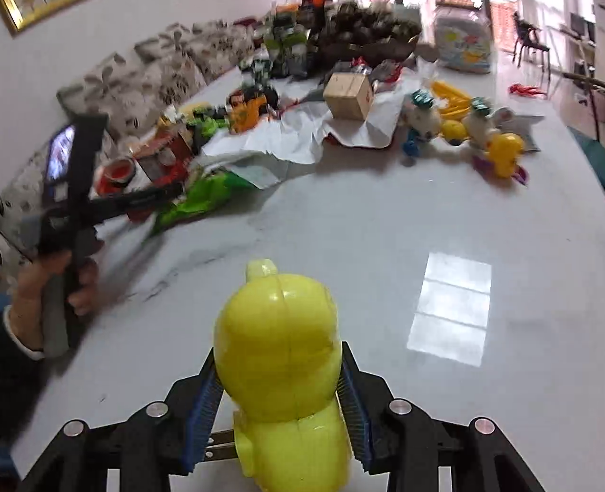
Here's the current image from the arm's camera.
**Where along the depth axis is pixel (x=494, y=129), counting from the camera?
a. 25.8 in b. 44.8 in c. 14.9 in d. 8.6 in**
d.

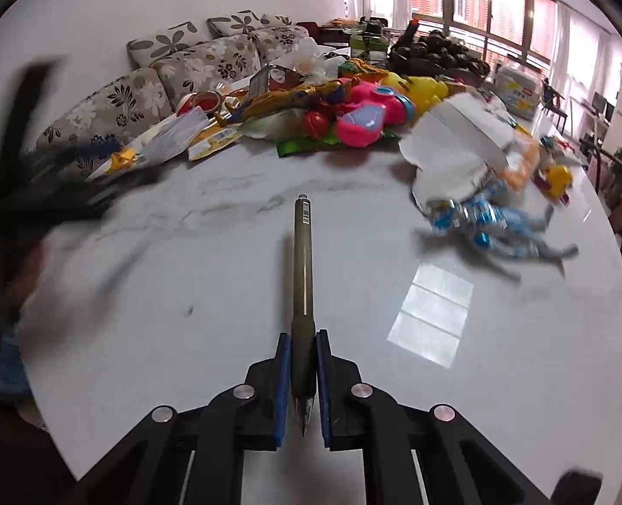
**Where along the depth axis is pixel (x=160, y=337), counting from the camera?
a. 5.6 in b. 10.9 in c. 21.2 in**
a.

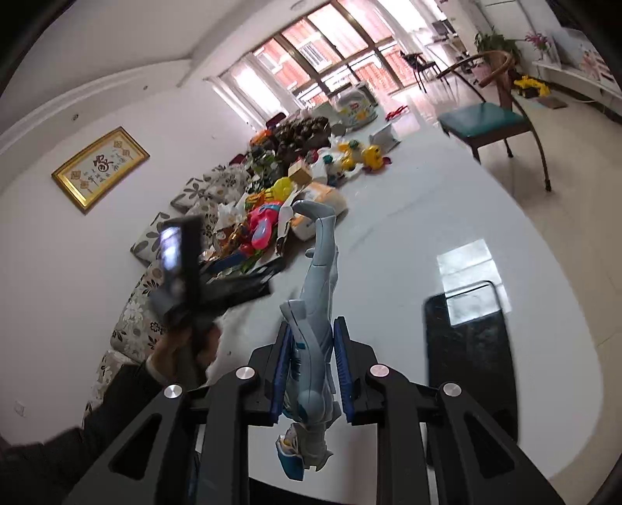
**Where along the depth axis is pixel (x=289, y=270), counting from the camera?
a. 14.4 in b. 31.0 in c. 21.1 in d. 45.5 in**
a.

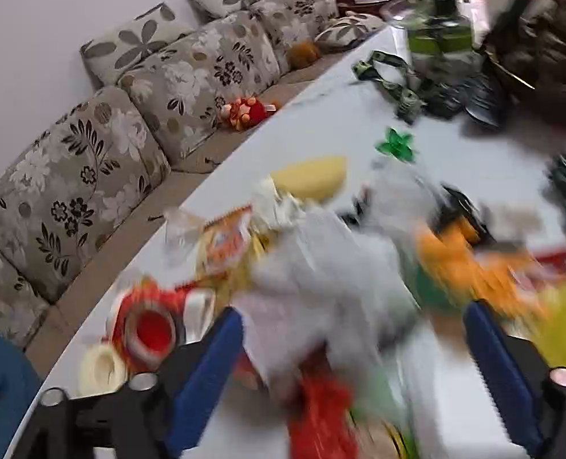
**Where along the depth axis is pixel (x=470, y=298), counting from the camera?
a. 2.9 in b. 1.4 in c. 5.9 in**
c.

